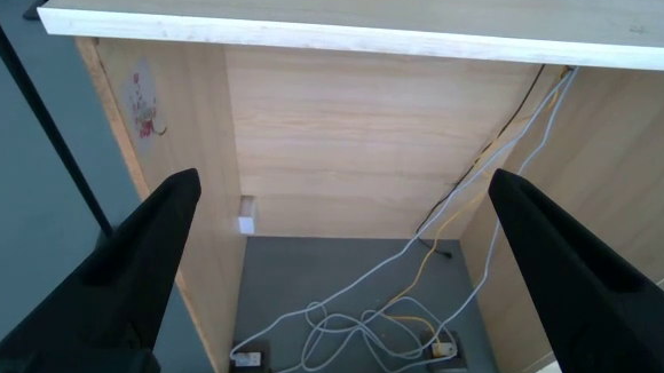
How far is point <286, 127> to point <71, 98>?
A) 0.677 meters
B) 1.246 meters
B) 1.246 meters
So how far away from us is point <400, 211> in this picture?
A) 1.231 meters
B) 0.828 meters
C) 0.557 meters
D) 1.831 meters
A) 1.231 meters
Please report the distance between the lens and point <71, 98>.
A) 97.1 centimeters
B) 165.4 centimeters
B) 165.4 centimeters
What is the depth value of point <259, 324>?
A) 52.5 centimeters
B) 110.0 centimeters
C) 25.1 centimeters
B) 110.0 centimeters
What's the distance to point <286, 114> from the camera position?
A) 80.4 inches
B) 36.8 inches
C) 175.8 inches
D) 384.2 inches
B) 36.8 inches
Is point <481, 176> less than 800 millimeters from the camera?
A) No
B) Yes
A) No
